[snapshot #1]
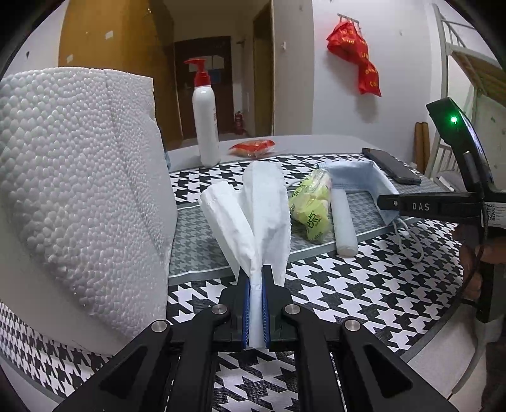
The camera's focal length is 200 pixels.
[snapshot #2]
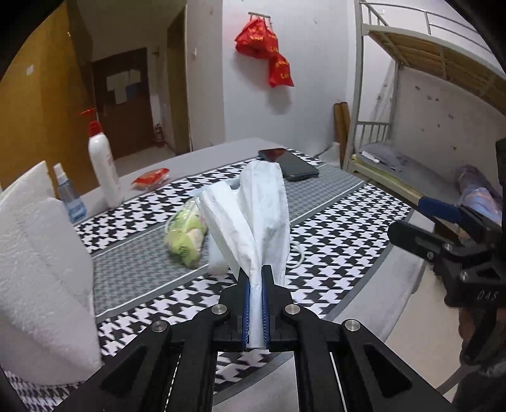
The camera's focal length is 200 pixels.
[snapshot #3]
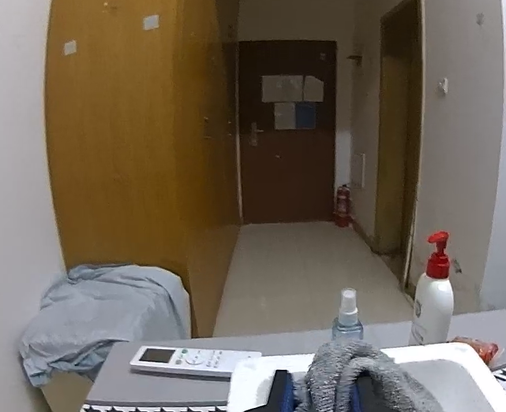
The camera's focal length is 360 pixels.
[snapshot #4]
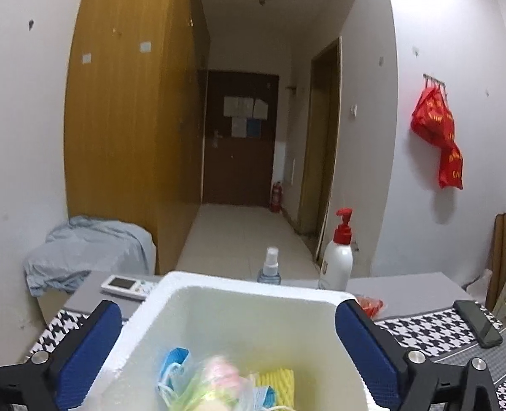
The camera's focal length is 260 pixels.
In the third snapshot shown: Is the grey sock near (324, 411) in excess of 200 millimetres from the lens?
Nope
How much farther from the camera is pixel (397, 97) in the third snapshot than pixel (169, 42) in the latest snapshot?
1332 millimetres
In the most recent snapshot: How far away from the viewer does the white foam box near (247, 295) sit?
208 millimetres
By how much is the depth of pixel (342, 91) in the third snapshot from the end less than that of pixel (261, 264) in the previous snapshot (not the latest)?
1102 millimetres
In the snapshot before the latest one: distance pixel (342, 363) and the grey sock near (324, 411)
17 millimetres
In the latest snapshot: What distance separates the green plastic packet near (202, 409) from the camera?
144 millimetres
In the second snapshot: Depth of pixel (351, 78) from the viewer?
1656 millimetres
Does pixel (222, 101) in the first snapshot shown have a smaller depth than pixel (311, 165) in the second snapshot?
Nope
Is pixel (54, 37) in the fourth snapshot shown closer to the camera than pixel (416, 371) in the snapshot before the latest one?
Nope
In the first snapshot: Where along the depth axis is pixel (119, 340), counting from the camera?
69 millimetres
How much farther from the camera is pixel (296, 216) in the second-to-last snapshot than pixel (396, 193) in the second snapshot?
2944 millimetres
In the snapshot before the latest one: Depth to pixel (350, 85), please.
3683 millimetres
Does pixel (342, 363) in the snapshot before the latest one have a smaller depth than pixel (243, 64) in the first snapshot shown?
Yep
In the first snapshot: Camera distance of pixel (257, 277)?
109 millimetres
